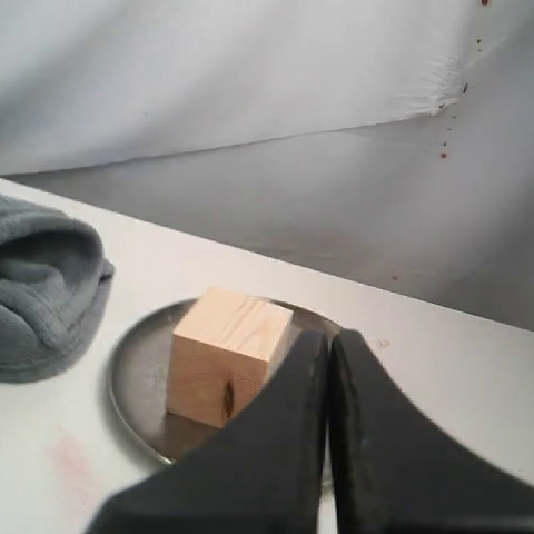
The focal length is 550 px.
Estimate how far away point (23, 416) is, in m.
0.42
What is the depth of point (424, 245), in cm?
104.3
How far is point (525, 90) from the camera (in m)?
0.91
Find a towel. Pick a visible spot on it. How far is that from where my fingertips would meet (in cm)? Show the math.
Where the fingertips would meet: pixel (329, 398), depth ≈ 12.0 cm
Towel: pixel (39, 273), depth ≈ 49.2 cm
Ahead = object depth - fingertip depth = 49.2 - 12.0 = 37.2 cm
Right of the fingertips ≈ -25.3 cm
Down from the fingertips ≈ -0.8 cm
Straight-line distance = √(ahead² + right² + down²) = √(37.2² + (-25.3)² + (-0.8)²) = 45.0 cm
